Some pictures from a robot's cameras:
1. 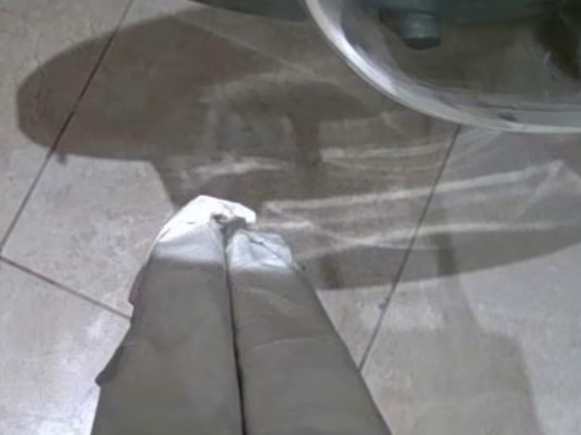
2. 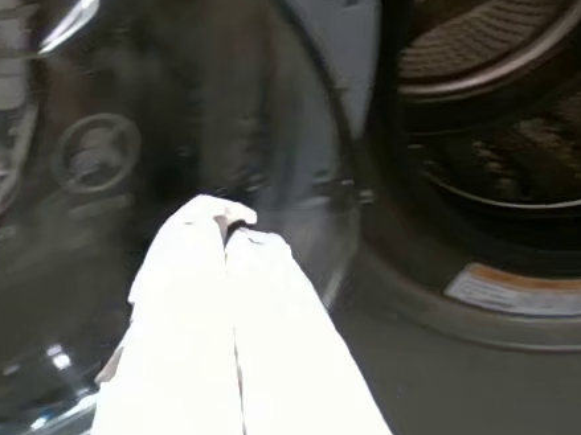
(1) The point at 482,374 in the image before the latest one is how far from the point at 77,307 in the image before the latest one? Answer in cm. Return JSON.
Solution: {"result_cm": 37.3}
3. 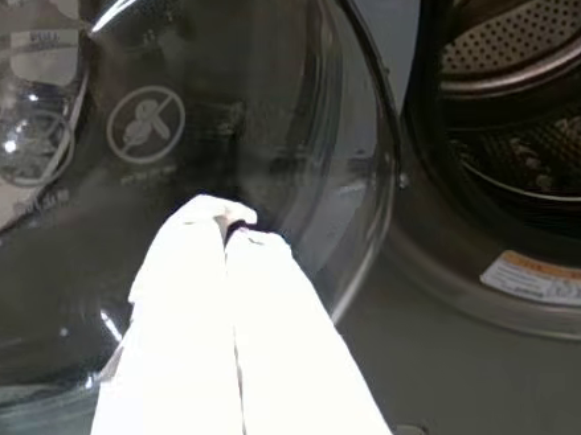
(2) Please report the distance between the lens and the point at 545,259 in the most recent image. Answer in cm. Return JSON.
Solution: {"result_cm": 87.1}
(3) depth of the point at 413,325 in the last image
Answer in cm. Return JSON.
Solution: {"result_cm": 86.3}
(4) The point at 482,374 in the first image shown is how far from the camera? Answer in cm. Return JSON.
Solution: {"result_cm": 81.2}
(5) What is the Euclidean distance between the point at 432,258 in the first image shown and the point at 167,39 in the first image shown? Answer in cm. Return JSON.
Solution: {"result_cm": 33.5}
